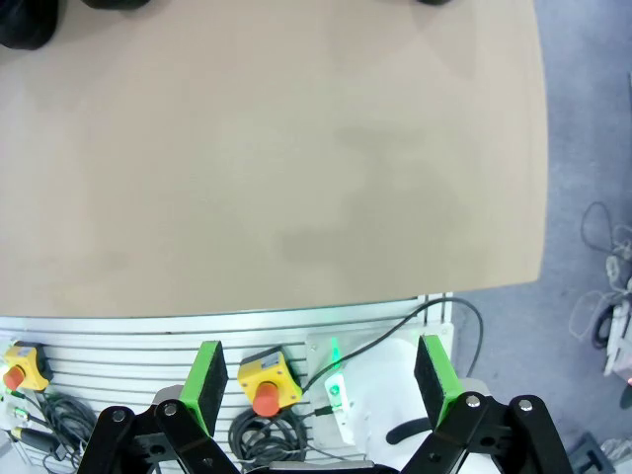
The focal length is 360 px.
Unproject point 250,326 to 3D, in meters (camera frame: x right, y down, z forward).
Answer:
(-0.100, 0.127, 0.538)

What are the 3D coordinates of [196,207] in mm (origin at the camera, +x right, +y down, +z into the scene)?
(-121, -37, 350)

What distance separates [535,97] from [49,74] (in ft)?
1.85

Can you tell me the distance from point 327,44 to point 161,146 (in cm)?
19.5

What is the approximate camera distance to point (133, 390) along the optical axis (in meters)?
0.56

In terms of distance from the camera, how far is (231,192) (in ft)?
1.14

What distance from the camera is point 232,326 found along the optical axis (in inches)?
21.16

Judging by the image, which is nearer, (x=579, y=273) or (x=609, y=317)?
(x=579, y=273)

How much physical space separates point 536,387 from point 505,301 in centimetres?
65.4

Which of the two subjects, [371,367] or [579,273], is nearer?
[371,367]

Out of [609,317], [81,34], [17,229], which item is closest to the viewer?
[81,34]

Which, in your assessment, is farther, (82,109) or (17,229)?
(17,229)

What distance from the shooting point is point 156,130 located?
32.7cm

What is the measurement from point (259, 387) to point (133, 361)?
0.24 metres

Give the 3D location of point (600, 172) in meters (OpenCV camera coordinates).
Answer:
(1.362, -0.341, 1.294)

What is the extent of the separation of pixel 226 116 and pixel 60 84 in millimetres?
209

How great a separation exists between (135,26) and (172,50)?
0.06 m

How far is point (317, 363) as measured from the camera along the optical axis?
542mm

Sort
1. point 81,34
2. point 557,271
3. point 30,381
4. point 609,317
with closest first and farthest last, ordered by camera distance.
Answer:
point 81,34, point 30,381, point 557,271, point 609,317

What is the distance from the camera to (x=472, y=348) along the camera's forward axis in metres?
1.45

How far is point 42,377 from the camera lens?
504 millimetres

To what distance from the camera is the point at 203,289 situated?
0.37 meters

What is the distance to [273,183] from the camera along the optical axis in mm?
349
